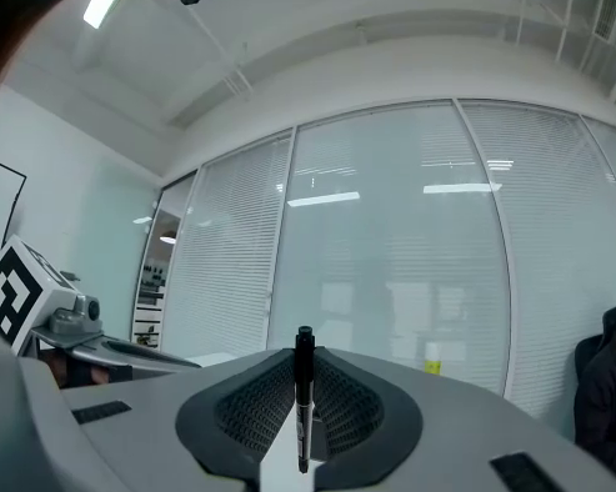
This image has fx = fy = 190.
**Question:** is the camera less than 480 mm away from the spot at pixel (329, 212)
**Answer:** no

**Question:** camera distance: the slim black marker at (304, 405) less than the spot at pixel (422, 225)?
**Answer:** yes

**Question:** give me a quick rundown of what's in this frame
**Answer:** A gripper holds a black marker upright in a white room with large glass panels and blinds, with a black-and-white patterned cube at left and part of a person in dark clothing at right.

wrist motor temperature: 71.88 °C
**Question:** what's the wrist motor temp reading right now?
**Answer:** 71.88 °C

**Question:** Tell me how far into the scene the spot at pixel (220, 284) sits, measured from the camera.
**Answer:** 1115 mm

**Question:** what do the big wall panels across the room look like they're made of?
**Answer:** They look like glass, with blinds visible on some of them.

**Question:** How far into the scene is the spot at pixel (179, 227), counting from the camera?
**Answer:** 1522 mm

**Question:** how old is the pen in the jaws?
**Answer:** Its age can't be told from a photo.

